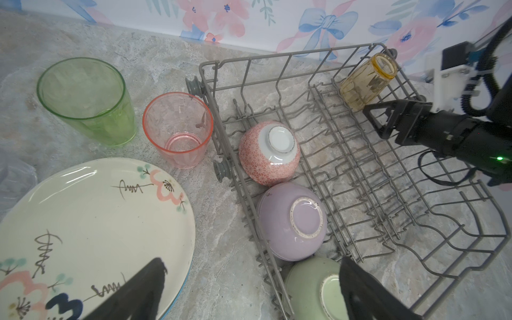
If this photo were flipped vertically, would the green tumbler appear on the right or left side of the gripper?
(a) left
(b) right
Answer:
(a) left
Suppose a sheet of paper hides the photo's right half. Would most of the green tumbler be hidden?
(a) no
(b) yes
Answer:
(a) no
